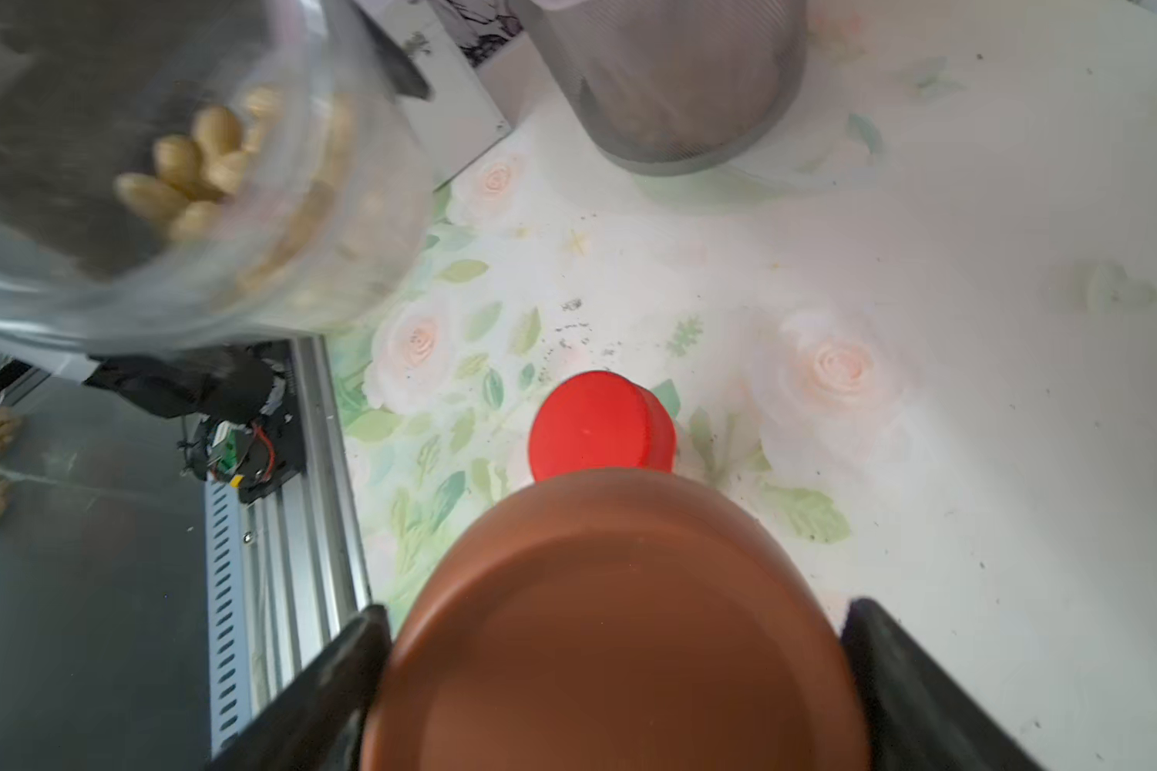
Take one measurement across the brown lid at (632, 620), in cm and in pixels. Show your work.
True size: about 6.3 cm
Edge pixels: (405, 620), (825, 620)
Apparent size = 825 - 405 = 420 px
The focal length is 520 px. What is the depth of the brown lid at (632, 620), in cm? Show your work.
Distance = focal length * true size / apparent size = 520 * 6.3 / 420 = 7.8 cm
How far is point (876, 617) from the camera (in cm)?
8.8
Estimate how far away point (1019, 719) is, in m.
0.253
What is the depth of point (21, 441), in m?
0.652
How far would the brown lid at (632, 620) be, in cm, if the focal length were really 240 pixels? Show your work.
Distance = focal length * true size / apparent size = 240 * 6.3 / 420 = 3.6 cm
